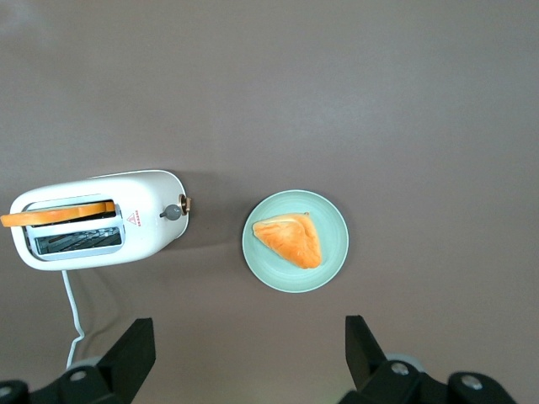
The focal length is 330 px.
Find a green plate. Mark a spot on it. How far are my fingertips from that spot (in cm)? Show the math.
Where the fingertips would meet: pixel (252, 314), depth ≈ 15.5 cm
Green plate: pixel (281, 275), depth ≈ 63.5 cm
Forward = object depth - fingertip depth = 63.5 - 15.5 = 48.0 cm
Right of the fingertips ≈ 2.7 cm
Down from the fingertips ≈ 8.9 cm
Distance = sqrt(forward^2 + right^2 + down^2) = sqrt(48.0^2 + 2.7^2 + 8.9^2) = 48.9 cm
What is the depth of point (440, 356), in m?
0.666
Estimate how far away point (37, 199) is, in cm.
46.4
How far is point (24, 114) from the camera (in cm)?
60.2
